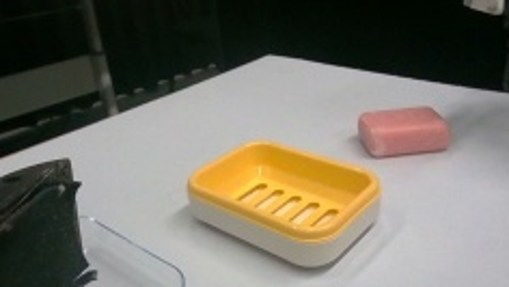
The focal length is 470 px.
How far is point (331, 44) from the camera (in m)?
1.115
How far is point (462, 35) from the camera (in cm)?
82.8
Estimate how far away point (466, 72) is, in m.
0.840
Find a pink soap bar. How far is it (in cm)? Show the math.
Position in the image: (406, 130)
Edges: (361, 135), (447, 127)
Apparent span = √((447 − 361)² + (135 − 127)²) = 86 px
Real span ≈ 7.8 cm
Distance = focal length × real span / apparent span = 470 × 7.8 / 86 = 42.6 cm
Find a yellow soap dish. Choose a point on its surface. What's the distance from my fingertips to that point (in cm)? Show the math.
Where the fingertips would meet: at (305, 195), depth ≈ 11.4 cm
Yellow soap dish: at (279, 195), depth ≈ 38.0 cm
Forward = object depth − fingertip depth = 38.0 − 11.4 = 26.6 cm
Right of the fingertips ≈ 0.1 cm
Down from the fingertips ≈ 1.7 cm
Total distance = √(forward² + right² + down²) = √(26.6² + 0.1² + 1.7²) = 26.7 cm
